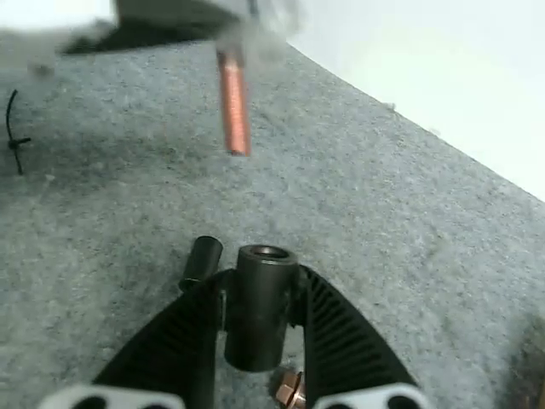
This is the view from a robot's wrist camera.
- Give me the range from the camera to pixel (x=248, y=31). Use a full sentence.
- Pixel (x=248, y=31) lies at roughly 128 mm from the camera.
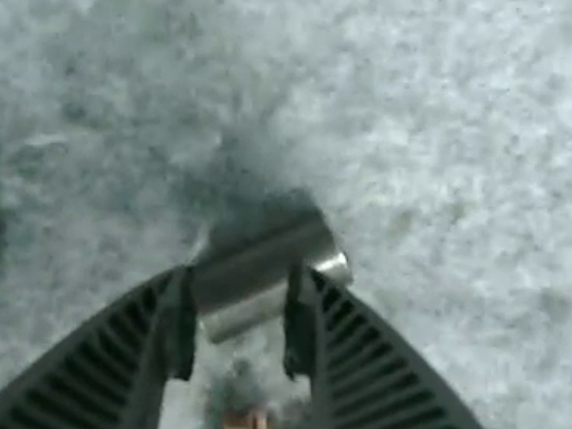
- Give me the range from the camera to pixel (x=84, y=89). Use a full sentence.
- Pixel (x=84, y=89) lies at roughly 161 mm from the camera.
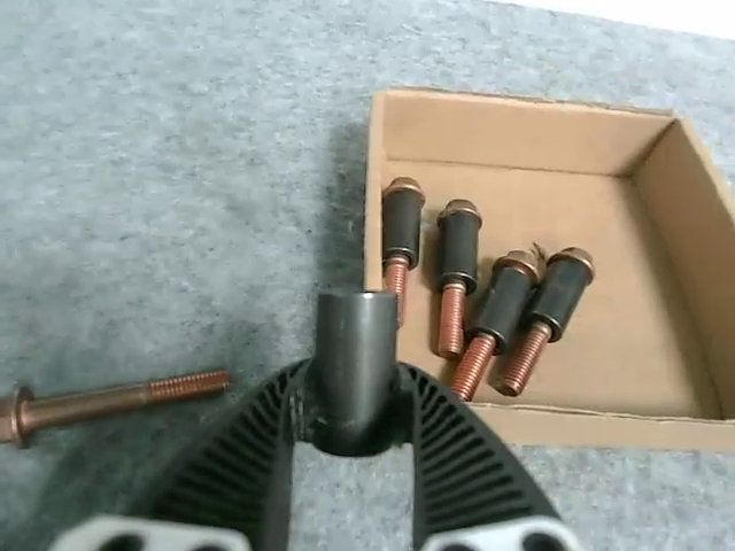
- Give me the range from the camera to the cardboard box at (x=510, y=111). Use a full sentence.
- The cardboard box at (x=510, y=111) lies at roughly 247 mm from the camera.
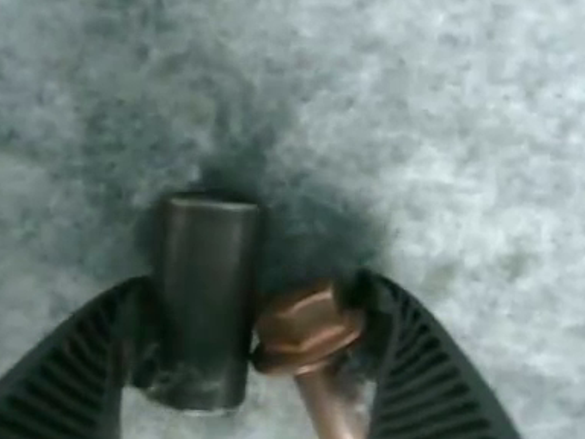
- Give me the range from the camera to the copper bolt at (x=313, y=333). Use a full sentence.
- The copper bolt at (x=313, y=333) lies at roughly 107 mm from the camera.
